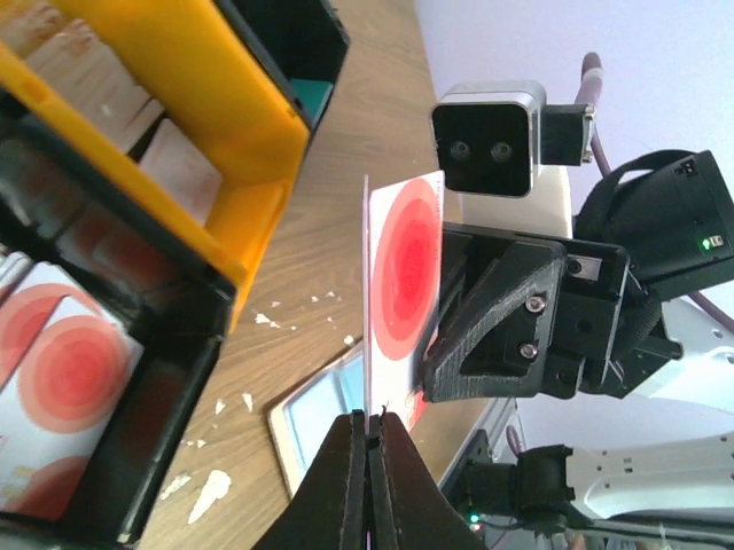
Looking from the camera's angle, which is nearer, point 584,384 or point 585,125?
point 585,125

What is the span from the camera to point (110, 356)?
223 mm

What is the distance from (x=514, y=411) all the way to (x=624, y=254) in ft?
2.349

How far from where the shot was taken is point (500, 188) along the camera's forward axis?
19.1 centimetres

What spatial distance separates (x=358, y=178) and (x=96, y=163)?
0.339 metres

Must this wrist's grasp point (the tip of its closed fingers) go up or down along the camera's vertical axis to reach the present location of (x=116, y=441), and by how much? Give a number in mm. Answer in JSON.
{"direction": "down", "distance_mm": 43}

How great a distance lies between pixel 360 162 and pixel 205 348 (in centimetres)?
31.9

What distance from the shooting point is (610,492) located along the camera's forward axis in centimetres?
45.0

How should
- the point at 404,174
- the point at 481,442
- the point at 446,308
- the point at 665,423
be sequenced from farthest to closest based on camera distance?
1. the point at 665,423
2. the point at 481,442
3. the point at 404,174
4. the point at 446,308

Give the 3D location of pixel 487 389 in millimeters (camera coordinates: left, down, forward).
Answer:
(-47, 42, 172)

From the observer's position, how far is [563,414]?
812mm

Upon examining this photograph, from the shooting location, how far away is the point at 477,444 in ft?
2.067

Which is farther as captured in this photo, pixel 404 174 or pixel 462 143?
pixel 404 174

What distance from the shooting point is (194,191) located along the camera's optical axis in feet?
0.922

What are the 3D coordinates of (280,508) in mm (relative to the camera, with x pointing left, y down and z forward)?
(60, 161, 315)

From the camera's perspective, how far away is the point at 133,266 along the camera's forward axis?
0.200m

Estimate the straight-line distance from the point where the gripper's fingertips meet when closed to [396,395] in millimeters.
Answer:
31

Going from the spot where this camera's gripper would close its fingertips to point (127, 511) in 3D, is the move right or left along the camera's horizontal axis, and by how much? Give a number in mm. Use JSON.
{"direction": "left", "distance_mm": 101}

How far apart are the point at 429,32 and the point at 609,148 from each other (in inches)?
14.47

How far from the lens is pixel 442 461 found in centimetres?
54.9

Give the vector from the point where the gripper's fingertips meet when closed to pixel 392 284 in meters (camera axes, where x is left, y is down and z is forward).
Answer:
(-0.006, -0.033, 0.018)

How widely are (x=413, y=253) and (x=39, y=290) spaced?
17.0 centimetres

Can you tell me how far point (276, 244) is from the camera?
35.6 cm

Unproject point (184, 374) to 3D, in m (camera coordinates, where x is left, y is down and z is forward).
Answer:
(0.091, 0.047, 0.225)

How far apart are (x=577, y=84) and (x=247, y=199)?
62.2 cm

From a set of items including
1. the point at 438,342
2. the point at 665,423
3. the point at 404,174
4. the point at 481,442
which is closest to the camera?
the point at 438,342
